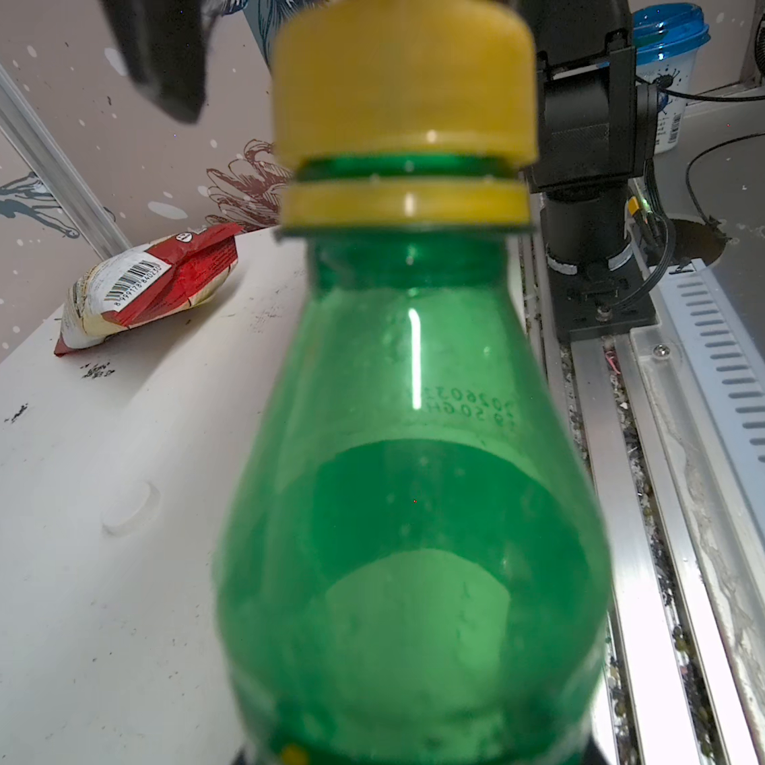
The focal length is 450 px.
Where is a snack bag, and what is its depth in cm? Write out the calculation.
Position in the image: (163, 276)
Edges: (132, 247), (159, 318)
Size in the image = √((159 - 132)² + (318 - 247)²) = 76 px
True size ≈ 7.8 cm
Depth = focal length · true size / size in the image = 450 · 7.8 / 76 = 46.2 cm
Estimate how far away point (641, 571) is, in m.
0.230
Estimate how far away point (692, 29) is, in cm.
42.9
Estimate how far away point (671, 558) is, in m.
0.230
